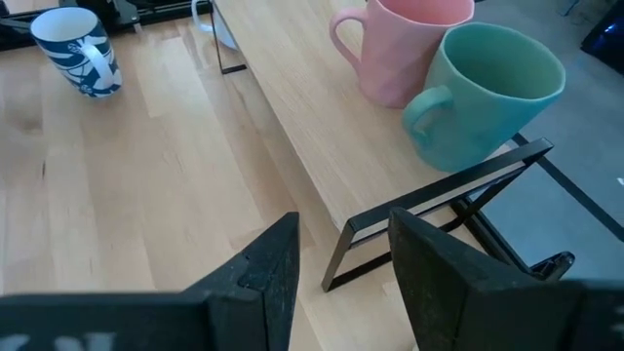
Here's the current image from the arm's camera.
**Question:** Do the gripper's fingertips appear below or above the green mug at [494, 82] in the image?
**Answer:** below

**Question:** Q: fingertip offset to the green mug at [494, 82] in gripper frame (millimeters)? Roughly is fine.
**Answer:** 139 mm to the right; 36 mm up; 173 mm forward

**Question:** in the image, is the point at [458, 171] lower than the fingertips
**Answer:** no

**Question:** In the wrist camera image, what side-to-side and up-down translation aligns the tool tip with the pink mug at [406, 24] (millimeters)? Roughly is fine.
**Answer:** 62 mm to the right; 78 mm up

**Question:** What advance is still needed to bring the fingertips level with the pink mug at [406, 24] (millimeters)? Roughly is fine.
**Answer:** 172 mm

